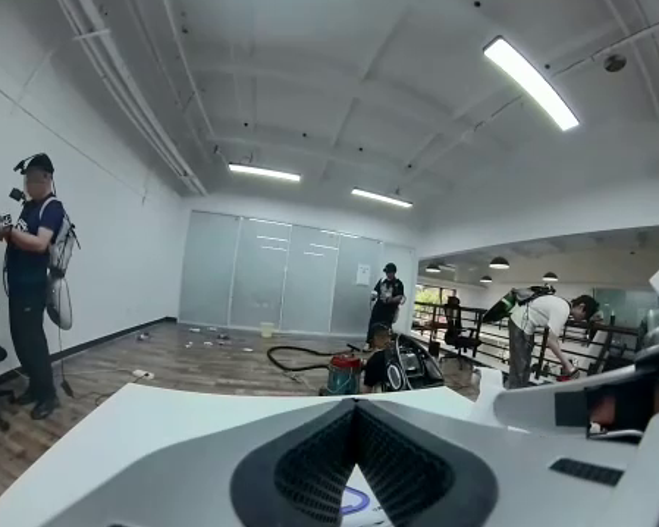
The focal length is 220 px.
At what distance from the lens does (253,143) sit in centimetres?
366.1

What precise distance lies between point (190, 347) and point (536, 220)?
5224 mm

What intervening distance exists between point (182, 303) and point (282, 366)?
114.37 inches

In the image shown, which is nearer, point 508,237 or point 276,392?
point 276,392

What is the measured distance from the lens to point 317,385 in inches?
80.88

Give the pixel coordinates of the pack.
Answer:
(361,505)

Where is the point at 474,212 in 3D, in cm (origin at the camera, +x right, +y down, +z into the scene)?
(268.3, -103.7, 366.0)

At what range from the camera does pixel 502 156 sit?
3.022 metres

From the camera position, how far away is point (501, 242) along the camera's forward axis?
9.933 feet

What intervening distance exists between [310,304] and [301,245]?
123.7 cm

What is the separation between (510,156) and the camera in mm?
2930

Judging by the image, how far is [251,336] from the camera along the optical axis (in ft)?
12.171

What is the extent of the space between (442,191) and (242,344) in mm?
4780

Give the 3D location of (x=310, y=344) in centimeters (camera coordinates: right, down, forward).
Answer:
(-34.8, 139.4, 368.3)

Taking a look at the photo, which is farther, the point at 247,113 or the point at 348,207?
the point at 348,207

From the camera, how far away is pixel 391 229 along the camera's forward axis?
16.975 feet

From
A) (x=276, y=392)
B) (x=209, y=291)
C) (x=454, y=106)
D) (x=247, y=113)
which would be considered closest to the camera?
(x=276, y=392)

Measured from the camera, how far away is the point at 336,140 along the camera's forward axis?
3.792 meters
